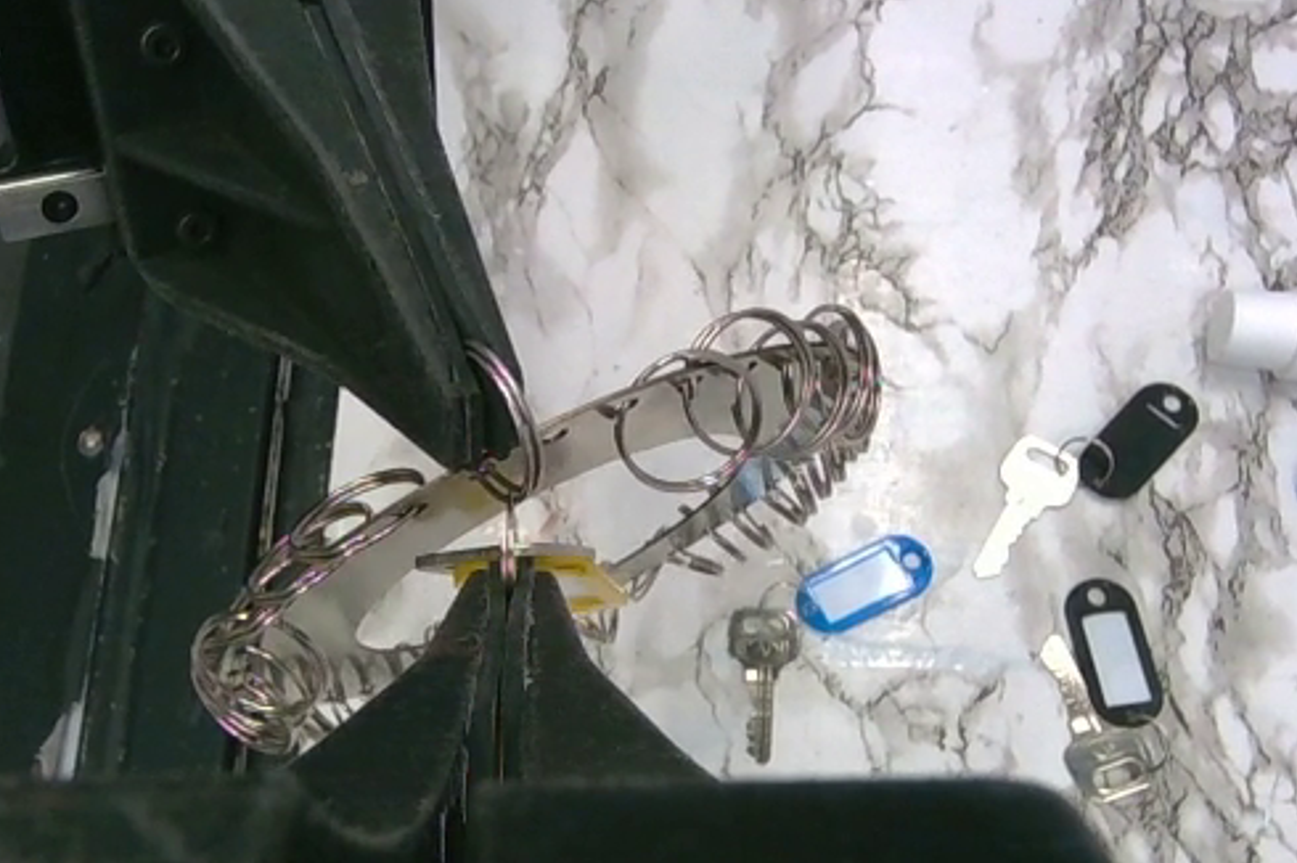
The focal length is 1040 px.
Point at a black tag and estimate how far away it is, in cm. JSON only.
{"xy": [1152, 424], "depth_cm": 35.4}
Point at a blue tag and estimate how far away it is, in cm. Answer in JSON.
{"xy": [882, 575], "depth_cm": 35.9}
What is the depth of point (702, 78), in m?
0.427
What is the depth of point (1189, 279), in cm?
36.7
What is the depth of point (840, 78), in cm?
41.5
